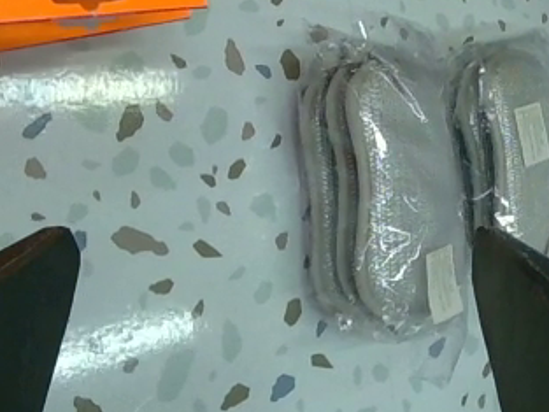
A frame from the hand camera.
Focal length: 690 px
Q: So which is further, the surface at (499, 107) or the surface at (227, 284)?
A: surface at (499, 107)
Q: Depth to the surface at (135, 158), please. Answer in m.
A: 0.347
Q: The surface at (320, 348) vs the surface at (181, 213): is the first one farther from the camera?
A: yes
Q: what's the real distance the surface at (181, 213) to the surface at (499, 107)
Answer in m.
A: 0.220
